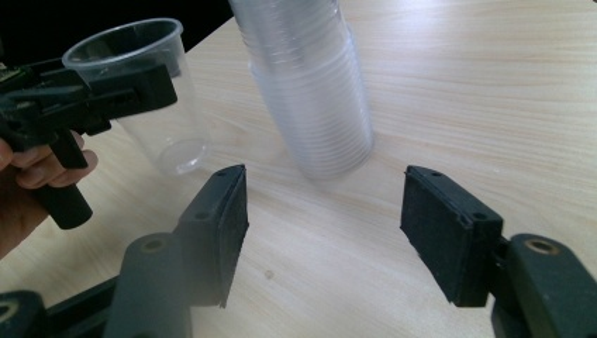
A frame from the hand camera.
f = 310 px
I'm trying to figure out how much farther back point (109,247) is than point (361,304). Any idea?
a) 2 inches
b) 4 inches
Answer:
b)
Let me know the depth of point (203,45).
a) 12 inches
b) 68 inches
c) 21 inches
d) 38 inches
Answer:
c)
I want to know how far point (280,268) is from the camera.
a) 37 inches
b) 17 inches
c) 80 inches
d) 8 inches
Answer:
d)
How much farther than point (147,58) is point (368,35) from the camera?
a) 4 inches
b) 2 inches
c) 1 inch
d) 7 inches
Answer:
d)
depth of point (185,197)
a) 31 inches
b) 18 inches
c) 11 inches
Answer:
c)
